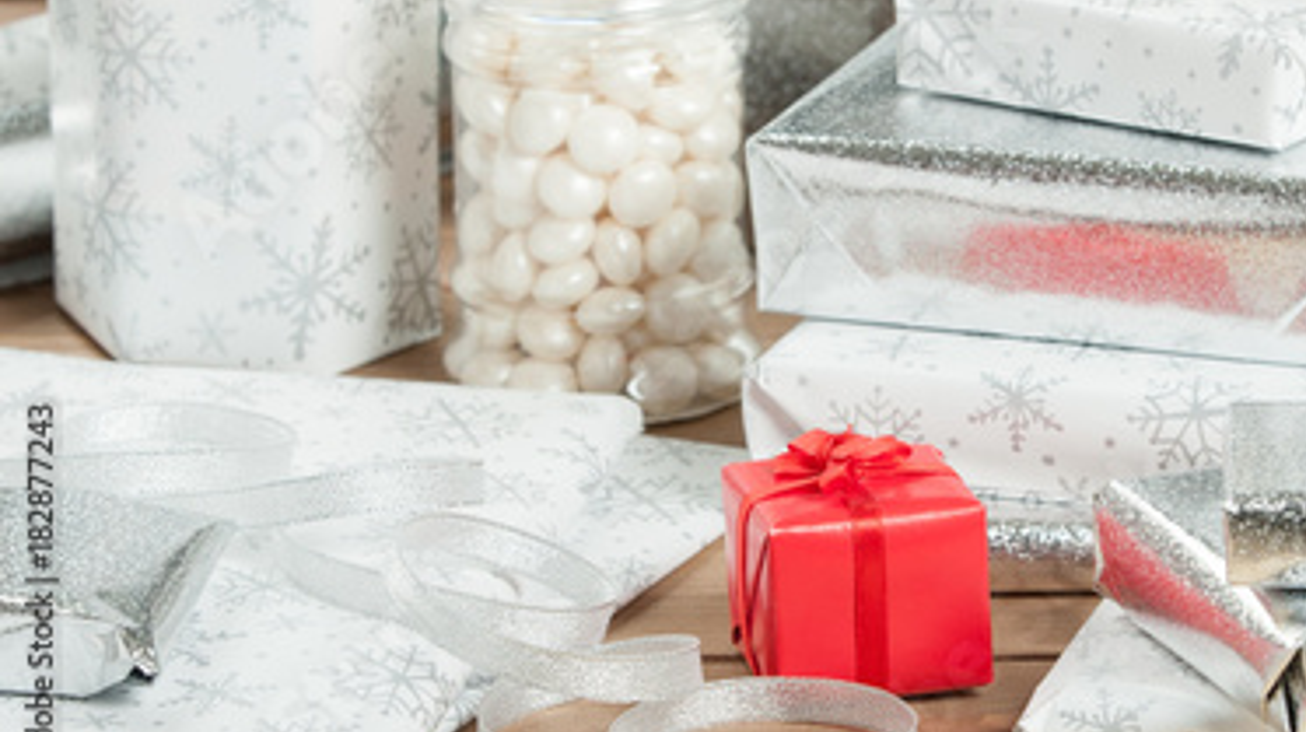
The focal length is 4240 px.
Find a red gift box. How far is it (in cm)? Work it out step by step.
Location: (859, 565)
Edges: (726, 474), (989, 653)
Size in the image = sqrt((989 - 726)^2 + (653 - 474)^2) = 318 px
Actual size ≈ 8.3 cm
Distance from the camera = focal length * actual size / size in the image = 4240 * 8.3 / 318 = 110.7 cm
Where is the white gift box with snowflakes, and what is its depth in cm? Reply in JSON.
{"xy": [1038, 401], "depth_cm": 117.9}
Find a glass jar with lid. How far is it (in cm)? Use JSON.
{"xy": [600, 124], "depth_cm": 124.8}
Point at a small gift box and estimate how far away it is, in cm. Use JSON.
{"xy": [1195, 36], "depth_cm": 120.0}
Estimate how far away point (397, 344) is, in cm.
134.6
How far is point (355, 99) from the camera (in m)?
1.30
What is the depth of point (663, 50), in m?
1.26
